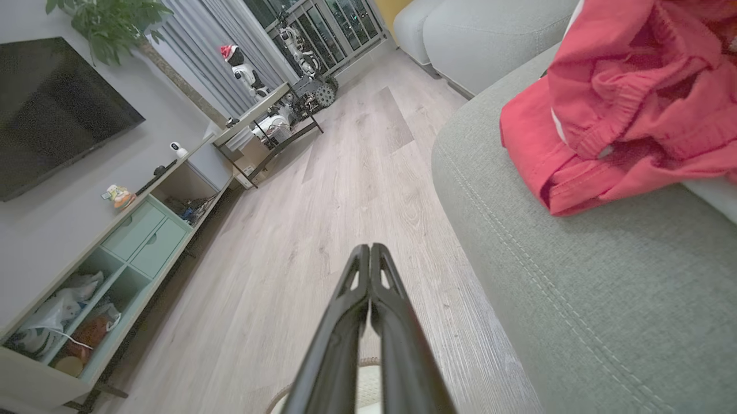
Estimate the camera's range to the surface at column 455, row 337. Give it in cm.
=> Approximately 57.7 cm.
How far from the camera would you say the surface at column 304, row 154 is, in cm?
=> 218.6 cm, roughly.
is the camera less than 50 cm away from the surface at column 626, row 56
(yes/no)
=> Yes.
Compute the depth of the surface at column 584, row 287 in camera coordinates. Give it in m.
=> 0.198 m or so.
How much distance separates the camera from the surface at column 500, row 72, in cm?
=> About 68.6 cm from the camera.
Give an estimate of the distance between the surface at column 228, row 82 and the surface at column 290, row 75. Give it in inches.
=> The distance is about 27.5 in.
